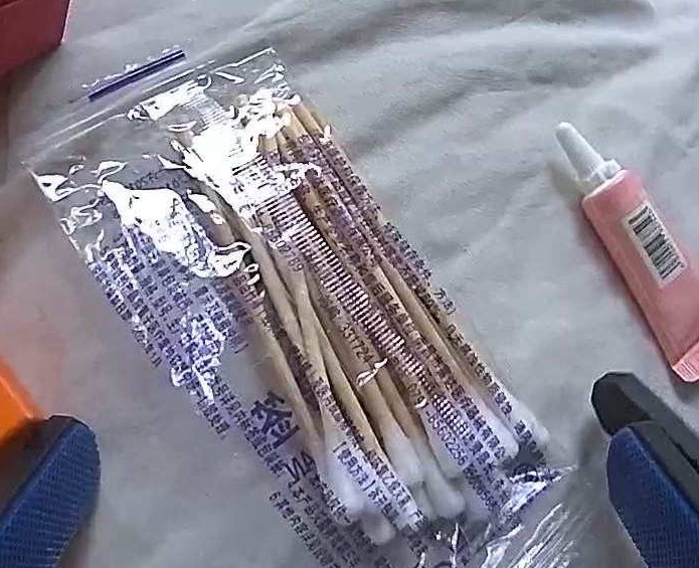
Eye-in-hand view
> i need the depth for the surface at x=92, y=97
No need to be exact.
The depth is 13 cm.
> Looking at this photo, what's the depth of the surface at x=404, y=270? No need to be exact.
Roughly 13 cm.
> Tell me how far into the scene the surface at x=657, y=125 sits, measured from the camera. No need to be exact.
Roughly 17 cm from the viewpoint.
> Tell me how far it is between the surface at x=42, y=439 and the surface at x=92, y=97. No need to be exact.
It comes to 8 cm.
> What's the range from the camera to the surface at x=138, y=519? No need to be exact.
Roughly 11 cm from the viewpoint.
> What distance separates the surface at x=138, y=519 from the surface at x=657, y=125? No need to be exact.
Somewhere around 17 cm.
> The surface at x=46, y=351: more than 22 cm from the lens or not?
No
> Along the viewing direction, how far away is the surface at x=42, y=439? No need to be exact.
10 cm, roughly.
